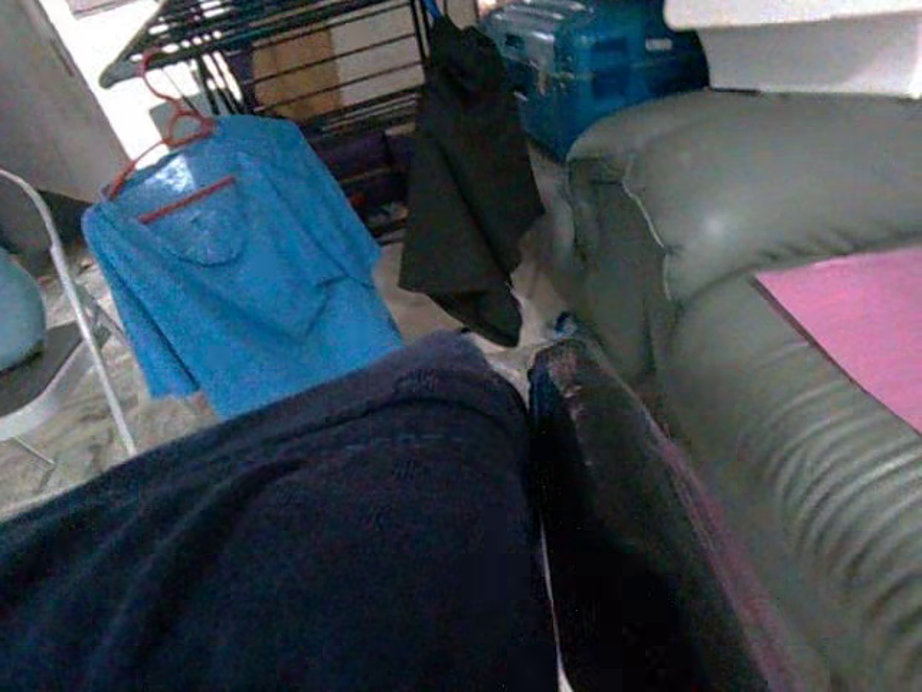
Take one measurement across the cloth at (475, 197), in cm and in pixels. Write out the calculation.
Actual size: about 42.1 cm
Edges: (459, 318), (495, 48)
Size in the image = sqrt((495 - 459)^2 + (318 - 48)^2) = 272 px
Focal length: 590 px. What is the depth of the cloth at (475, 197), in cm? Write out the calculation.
Distance from the camera = focal length * actual size / size in the image = 590 * 42.1 / 272 = 91.3 cm
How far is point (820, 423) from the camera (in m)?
0.58
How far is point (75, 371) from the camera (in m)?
1.07
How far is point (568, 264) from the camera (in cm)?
118.9
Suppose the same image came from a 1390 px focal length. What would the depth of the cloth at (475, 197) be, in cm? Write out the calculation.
Distance from the camera = focal length * actual size / size in the image = 1390 * 42.1 / 272 = 215.1 cm
